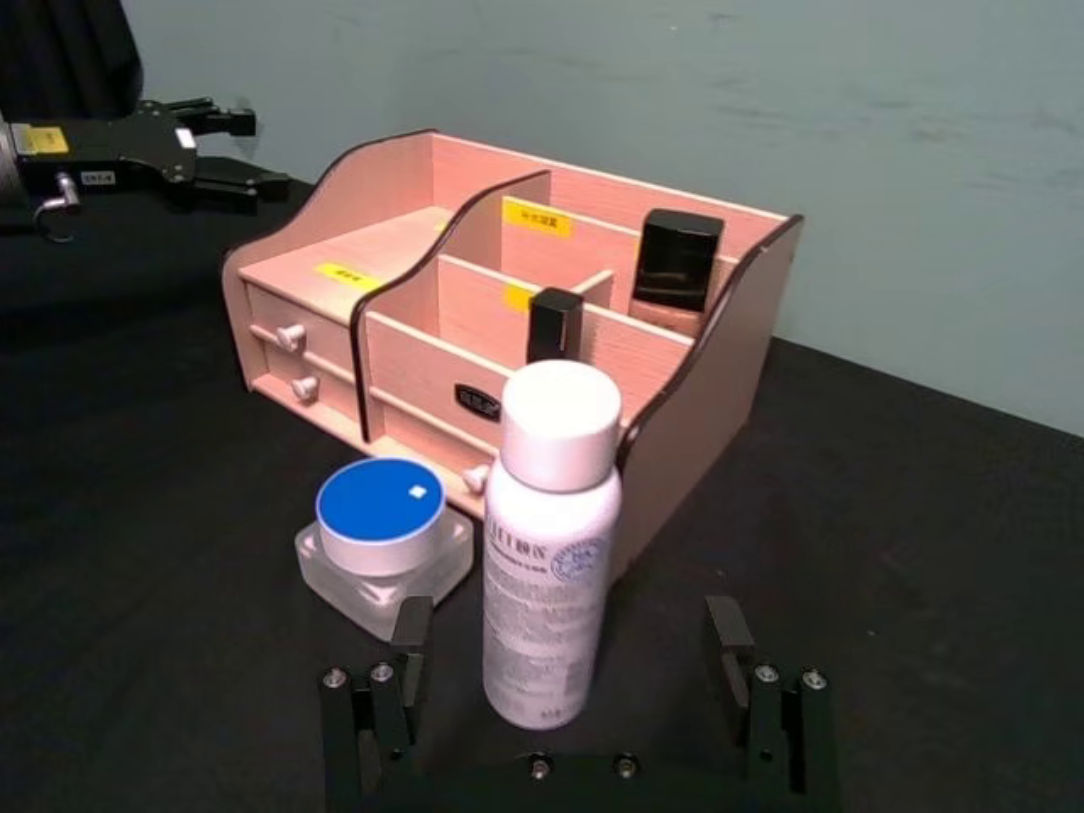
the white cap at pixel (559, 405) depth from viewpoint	192 millimetres.
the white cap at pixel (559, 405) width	33 millimetres.
